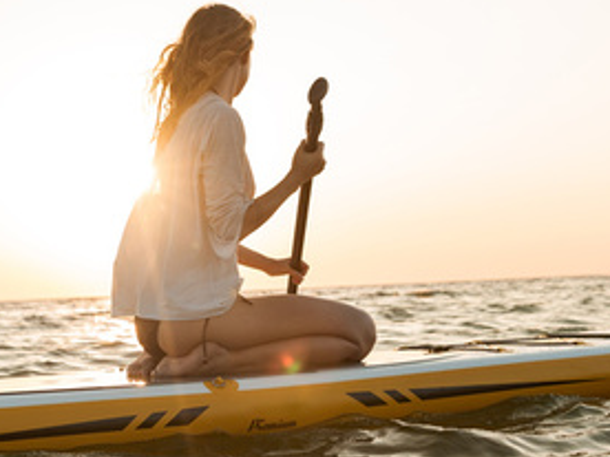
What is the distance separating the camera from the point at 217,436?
160 inches

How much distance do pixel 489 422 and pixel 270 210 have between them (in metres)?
1.61

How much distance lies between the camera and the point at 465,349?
541cm

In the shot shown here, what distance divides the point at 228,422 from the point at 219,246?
832 millimetres

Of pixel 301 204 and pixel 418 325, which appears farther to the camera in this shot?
pixel 418 325

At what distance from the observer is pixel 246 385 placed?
165 inches

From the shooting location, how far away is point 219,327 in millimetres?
4247

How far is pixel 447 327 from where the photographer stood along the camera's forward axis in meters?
12.1

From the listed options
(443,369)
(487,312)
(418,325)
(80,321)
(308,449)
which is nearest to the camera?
(308,449)

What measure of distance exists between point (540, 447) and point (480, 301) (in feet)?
64.0

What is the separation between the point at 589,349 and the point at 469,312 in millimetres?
11535

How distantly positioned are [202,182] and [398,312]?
14.7 meters

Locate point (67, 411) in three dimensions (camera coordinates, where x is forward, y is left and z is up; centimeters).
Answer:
(390, 108, -83)

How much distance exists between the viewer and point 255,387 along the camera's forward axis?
4.18 metres

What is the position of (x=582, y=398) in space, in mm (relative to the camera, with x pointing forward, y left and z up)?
(5213, -1563, -979)

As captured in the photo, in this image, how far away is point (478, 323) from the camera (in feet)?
41.8

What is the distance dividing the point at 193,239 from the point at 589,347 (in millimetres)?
2711

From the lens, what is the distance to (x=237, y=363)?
4.41 meters

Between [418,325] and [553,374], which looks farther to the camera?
[418,325]

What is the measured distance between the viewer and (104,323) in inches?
776

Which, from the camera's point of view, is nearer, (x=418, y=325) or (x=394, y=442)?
(x=394, y=442)

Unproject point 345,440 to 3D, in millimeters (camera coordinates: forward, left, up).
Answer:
(4122, -183, -989)

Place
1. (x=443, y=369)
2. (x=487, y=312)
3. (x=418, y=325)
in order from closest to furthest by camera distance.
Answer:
(x=443, y=369) < (x=418, y=325) < (x=487, y=312)
